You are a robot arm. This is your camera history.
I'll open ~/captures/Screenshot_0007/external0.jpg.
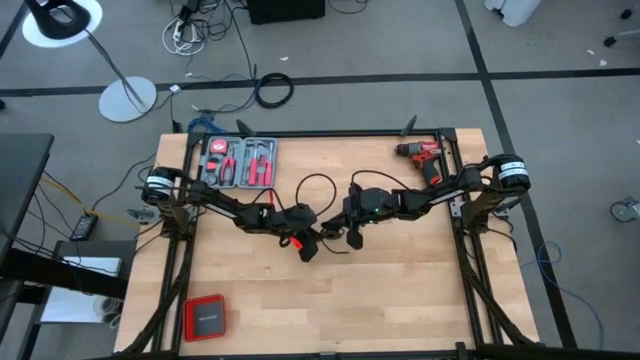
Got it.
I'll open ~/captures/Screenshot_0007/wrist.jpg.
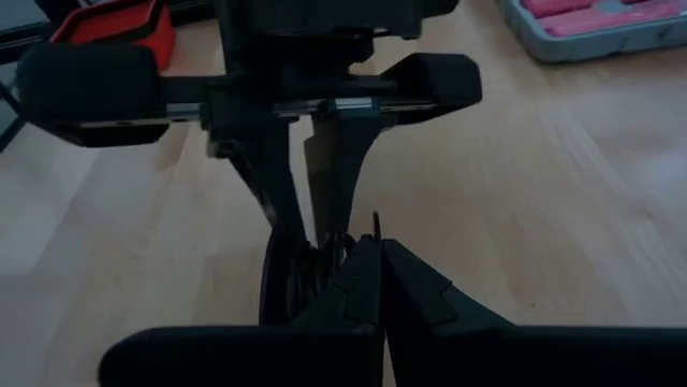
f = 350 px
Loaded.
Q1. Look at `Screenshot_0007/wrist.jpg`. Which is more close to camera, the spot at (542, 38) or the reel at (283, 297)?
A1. the reel at (283, 297)

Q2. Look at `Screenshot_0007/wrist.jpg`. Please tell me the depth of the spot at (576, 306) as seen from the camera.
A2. 166 millimeters

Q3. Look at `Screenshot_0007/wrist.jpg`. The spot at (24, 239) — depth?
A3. 259 millimeters

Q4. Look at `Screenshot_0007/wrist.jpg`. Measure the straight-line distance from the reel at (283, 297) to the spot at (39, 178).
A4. 294 millimeters

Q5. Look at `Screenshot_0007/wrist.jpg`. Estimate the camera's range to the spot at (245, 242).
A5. 223 millimeters

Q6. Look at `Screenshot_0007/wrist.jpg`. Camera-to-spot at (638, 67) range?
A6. 265 millimeters

